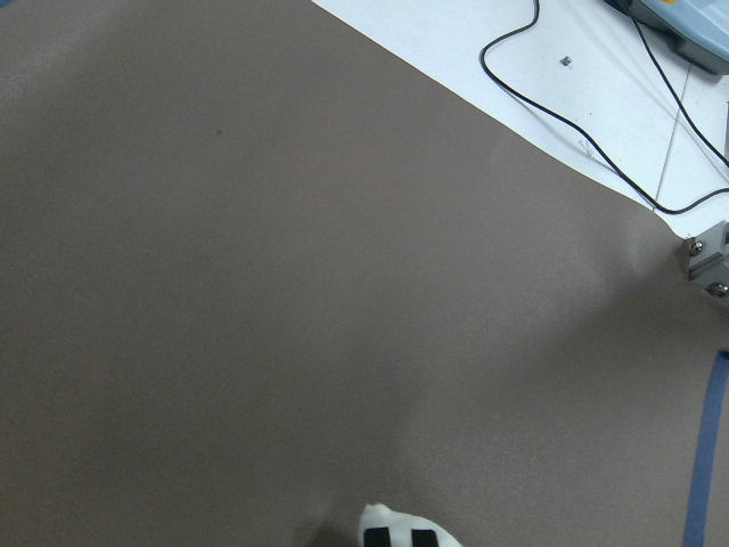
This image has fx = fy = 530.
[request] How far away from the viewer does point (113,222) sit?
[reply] 215mm.
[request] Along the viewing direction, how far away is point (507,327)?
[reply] 249mm.
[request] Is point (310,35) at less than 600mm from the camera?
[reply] Yes.
